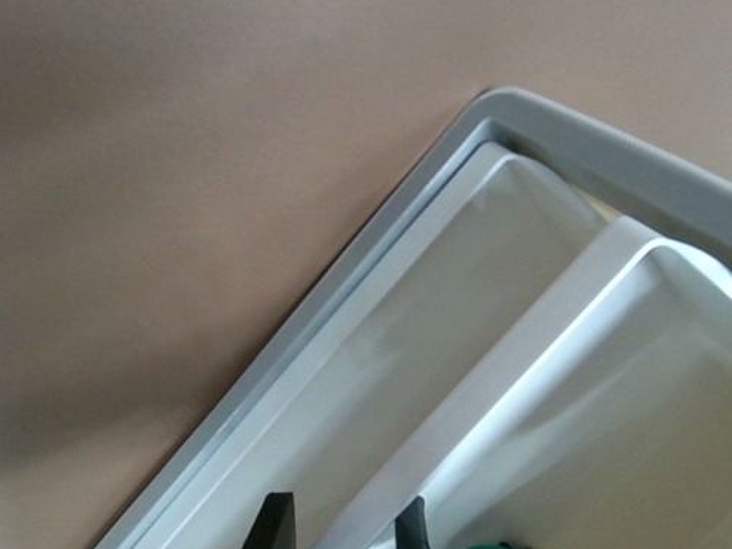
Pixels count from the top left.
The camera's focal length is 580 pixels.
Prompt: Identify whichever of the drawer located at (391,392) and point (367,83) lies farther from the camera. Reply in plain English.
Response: I'd go with the drawer located at (391,392).

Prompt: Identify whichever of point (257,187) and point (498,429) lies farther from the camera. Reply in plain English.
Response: I'd go with point (257,187).

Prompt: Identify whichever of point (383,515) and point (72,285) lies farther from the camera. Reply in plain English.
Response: I'd go with point (72,285).

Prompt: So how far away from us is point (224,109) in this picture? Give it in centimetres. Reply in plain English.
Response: Its depth is about 15.9 centimetres.

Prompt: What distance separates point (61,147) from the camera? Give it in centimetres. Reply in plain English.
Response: About 14.5 centimetres.

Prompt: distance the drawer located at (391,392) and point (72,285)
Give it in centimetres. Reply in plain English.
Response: That's roughly 11.3 centimetres.

